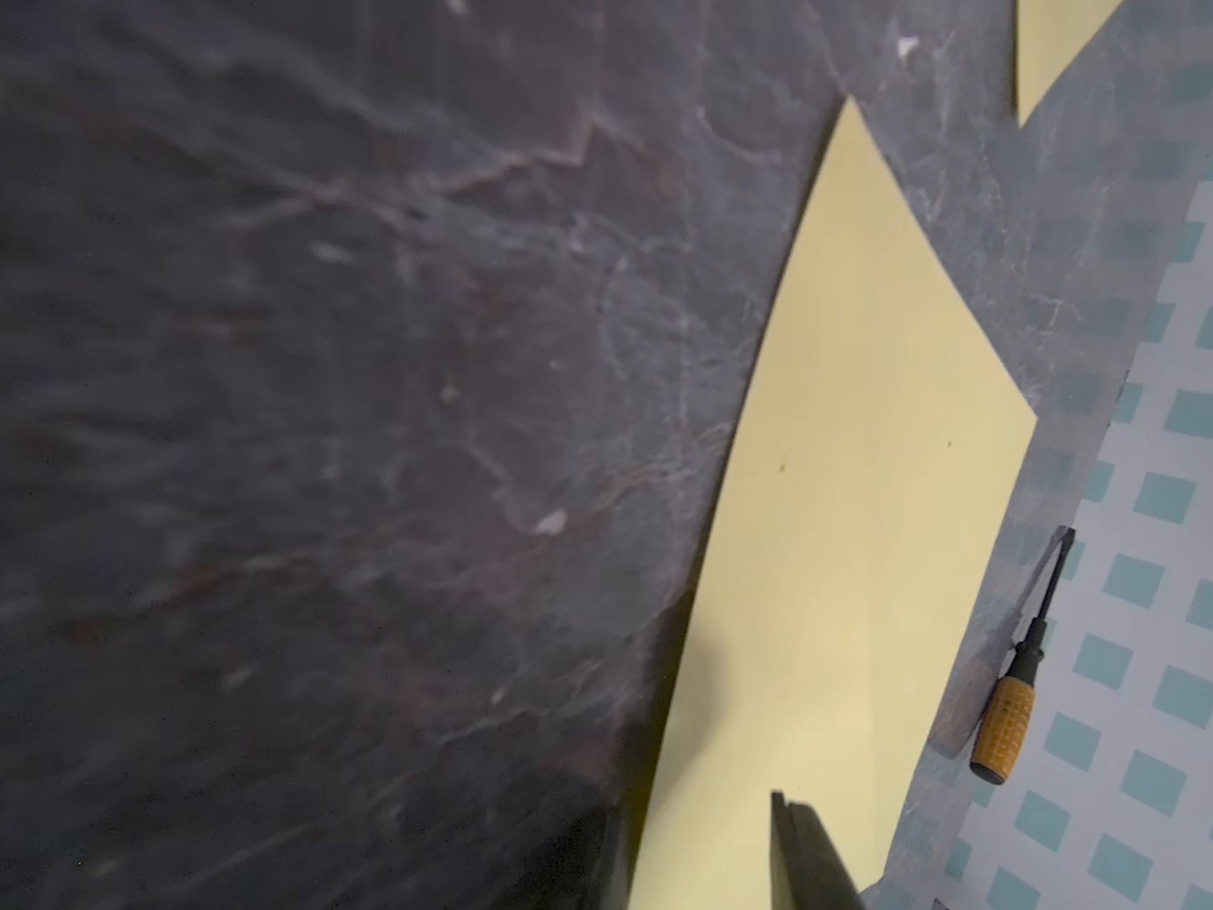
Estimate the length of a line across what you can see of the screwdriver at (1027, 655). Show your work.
Actual size ≈ 16.0 cm
Edge pixels: (986, 781), (1070, 527)
Apparent size = sqrt((1070 - 986)^2 + (781 - 527)^2) = 268 px
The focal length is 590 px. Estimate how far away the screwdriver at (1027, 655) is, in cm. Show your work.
Distance = focal length * actual size / apparent size = 590 * 16.0 / 268 = 35.2 cm
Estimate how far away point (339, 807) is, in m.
0.06
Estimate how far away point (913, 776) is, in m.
0.25
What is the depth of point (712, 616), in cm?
10.0
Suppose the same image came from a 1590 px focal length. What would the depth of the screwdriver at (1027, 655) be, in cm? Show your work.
Distance = focal length * actual size / apparent size = 1590 * 16.0 / 268 = 94.9 cm
